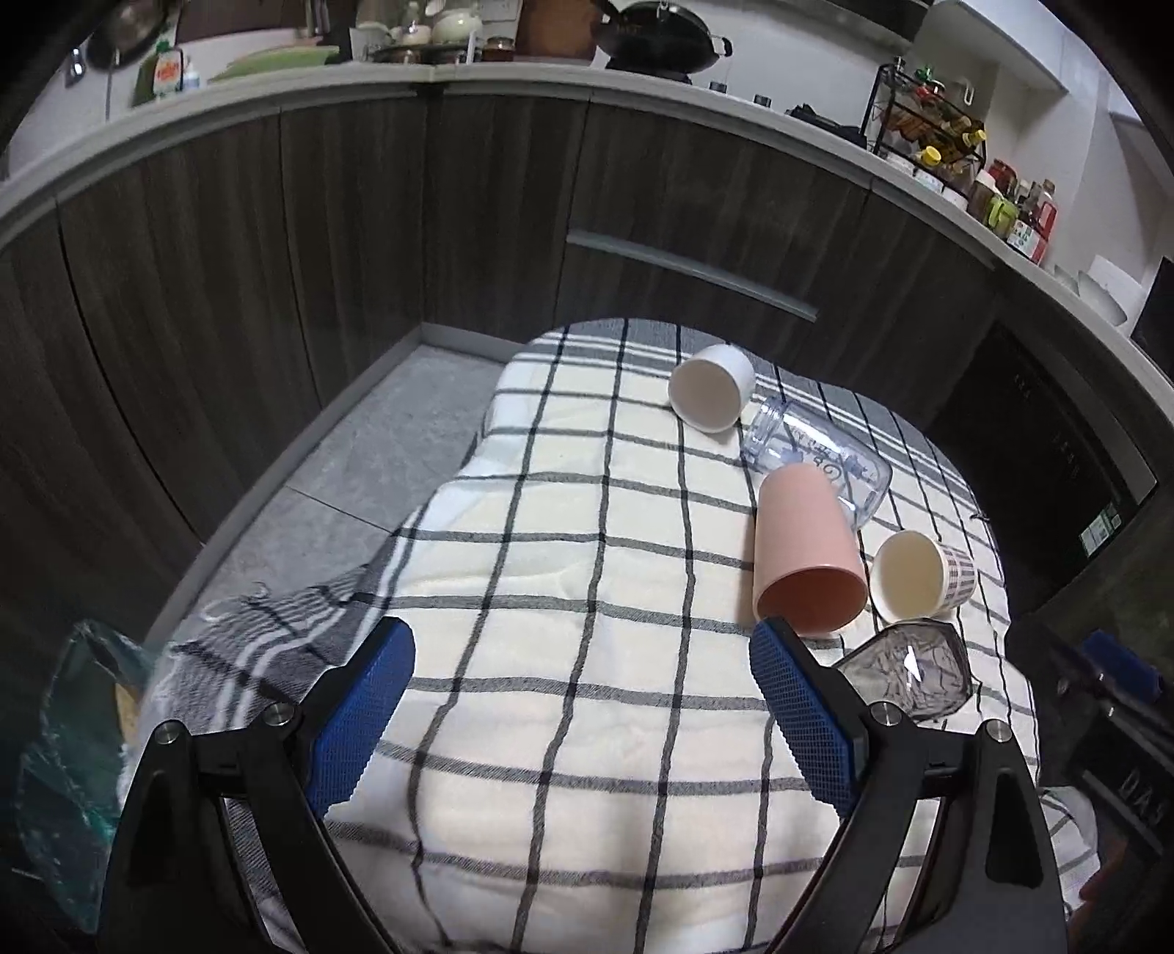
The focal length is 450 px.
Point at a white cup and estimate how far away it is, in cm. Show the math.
Location: (711, 385)
Endpoints: (678, 366), (745, 405)
Span in the image = √((745 − 678)² + (405 − 366)²) = 78 px
True span ≈ 6.5 cm
Distance from the camera = focal length × true span ÷ span in the image = 450 × 6.5 ÷ 78 = 37.5 cm
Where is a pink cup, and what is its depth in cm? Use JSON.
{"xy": [808, 571], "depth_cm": 24.7}
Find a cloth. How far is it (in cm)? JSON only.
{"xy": [580, 773], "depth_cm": 19.6}
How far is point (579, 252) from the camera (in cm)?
92.2
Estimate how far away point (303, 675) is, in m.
0.165
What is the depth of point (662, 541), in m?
0.303
